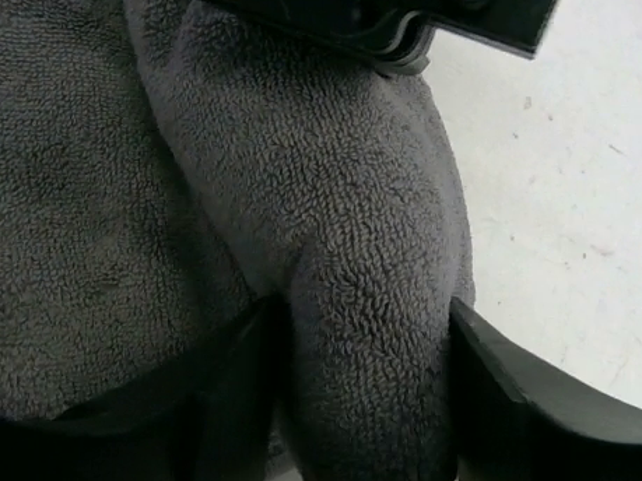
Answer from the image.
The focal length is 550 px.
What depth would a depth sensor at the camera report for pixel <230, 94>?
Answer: 11.7 centimetres
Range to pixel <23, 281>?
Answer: 14.3 centimetres
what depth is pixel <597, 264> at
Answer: 25.4 centimetres
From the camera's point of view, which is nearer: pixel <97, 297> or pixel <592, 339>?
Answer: pixel <97, 297>
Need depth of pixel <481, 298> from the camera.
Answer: 22.1 centimetres
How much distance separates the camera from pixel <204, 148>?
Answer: 12.1 centimetres
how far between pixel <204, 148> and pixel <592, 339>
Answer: 20.6 centimetres
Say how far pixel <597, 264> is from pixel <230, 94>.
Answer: 20.9 centimetres
